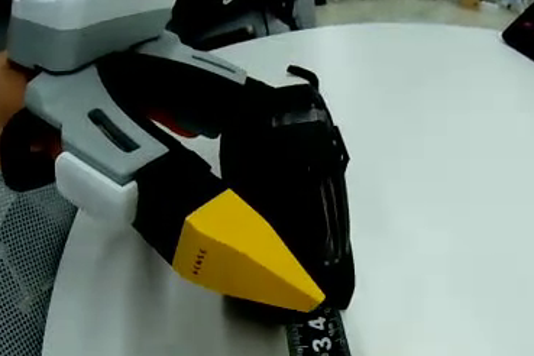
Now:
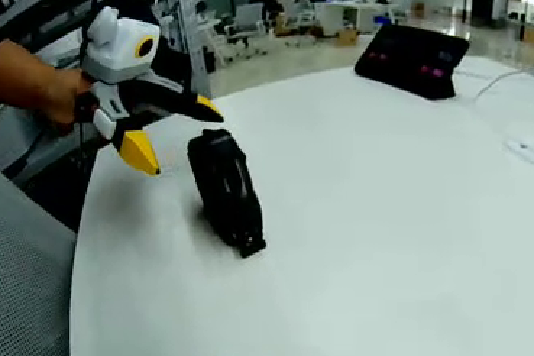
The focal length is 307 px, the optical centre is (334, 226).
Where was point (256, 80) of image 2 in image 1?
[368, 22]
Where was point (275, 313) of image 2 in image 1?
out of view
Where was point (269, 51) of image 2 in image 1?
out of view
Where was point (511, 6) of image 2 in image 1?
out of view
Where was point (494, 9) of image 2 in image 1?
out of view
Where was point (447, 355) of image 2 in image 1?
out of view
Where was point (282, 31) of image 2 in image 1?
out of view
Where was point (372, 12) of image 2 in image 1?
out of view
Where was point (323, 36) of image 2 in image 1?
out of view
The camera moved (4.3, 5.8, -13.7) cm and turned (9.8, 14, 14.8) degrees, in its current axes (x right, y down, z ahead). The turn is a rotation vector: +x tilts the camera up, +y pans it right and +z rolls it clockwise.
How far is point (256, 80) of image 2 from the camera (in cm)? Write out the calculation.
Match in image 1: (368, 22)
Lens distortion: too large to triangulate
Depth by eye ≈ 271.9 cm
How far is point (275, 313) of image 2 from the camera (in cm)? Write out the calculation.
Match in image 1: out of view, so can't triangulate
Depth by eye ≈ 21.0 cm
